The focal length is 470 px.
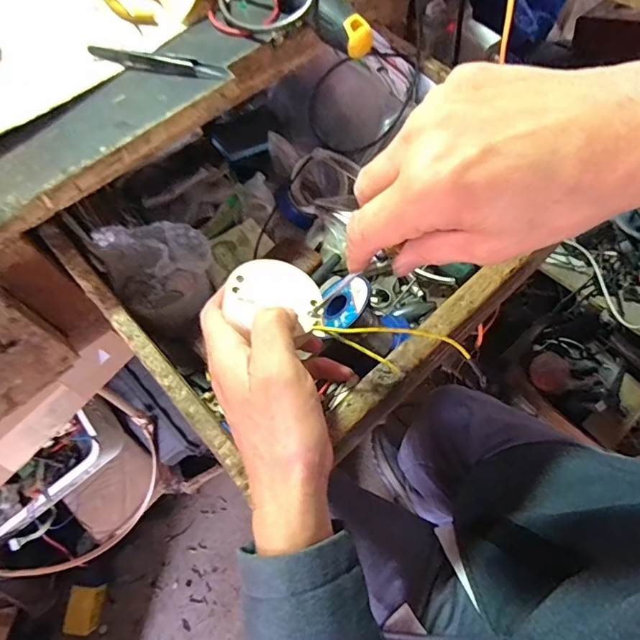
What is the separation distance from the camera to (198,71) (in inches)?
13.48

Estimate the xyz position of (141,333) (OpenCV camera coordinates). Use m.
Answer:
(-0.135, 0.010, 0.352)

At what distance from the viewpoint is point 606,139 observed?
0.178 metres

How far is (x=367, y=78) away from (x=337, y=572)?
45.6 centimetres

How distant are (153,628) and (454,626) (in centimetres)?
73.0

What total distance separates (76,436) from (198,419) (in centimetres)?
55.2

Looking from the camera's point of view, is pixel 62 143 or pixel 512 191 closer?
pixel 512 191

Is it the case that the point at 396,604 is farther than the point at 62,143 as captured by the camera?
Yes

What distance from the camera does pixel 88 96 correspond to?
0.337 meters

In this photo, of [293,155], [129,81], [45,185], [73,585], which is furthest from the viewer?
[73,585]

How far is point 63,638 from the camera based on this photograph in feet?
2.848

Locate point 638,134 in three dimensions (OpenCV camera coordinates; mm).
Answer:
(121, -71, 178)

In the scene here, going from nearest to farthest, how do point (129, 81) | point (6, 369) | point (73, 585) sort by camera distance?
point (129, 81) → point (6, 369) → point (73, 585)

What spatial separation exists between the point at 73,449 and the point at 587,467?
2.439 feet

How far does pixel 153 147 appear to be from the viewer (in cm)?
33.2

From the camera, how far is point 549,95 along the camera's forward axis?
189 millimetres

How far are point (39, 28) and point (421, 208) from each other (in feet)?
1.192

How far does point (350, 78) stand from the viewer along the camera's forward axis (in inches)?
19.50

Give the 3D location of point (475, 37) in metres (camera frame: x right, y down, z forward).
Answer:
(0.176, -0.321, 0.529)

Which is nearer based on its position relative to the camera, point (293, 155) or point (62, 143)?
point (62, 143)

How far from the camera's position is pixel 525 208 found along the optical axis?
191mm

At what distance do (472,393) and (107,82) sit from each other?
0.505 m

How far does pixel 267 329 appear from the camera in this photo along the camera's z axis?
0.841 ft
